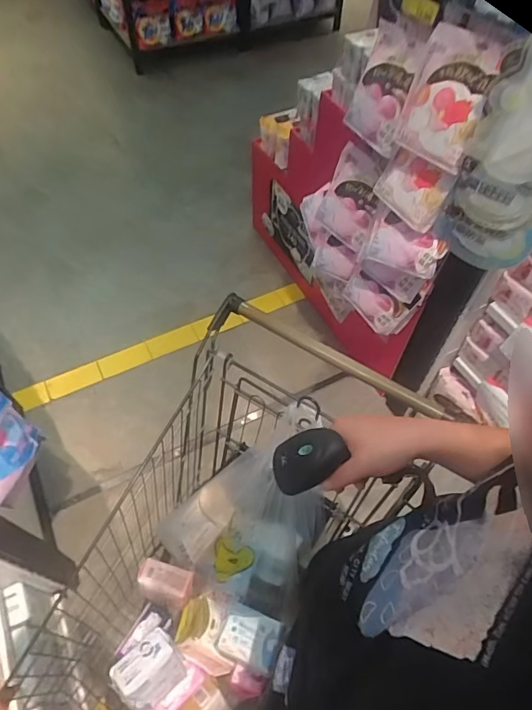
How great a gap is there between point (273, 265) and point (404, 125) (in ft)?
4.222

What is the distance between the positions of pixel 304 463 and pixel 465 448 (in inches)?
7.14

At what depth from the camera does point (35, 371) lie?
2010 mm

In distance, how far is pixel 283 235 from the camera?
216.1cm

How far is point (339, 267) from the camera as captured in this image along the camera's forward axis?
57.40 inches

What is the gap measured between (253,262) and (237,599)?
5.343ft

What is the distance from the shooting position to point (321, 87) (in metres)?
1.541

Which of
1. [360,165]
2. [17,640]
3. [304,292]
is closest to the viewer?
[17,640]

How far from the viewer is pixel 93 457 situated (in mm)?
1755

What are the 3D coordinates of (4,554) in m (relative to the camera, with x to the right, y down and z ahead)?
(-0.593, 0.451, 1.052)

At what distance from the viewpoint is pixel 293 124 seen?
5.705 ft

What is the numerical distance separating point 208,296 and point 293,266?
0.431 meters

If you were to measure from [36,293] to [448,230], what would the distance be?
182.0 centimetres

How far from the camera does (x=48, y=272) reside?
7.230 feet

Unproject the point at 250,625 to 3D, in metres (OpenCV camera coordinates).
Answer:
(-0.029, 0.521, 0.896)

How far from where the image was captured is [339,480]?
0.537 meters

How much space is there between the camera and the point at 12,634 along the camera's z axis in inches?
42.79

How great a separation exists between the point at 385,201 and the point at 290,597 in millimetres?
939

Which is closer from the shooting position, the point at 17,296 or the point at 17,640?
the point at 17,640

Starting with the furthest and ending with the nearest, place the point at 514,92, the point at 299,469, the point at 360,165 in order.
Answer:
the point at 360,165
the point at 514,92
the point at 299,469

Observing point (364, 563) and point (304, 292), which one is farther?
point (304, 292)

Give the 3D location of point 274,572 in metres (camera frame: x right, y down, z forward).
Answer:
(0.018, 0.459, 0.981)

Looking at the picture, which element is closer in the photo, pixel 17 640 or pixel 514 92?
pixel 514 92
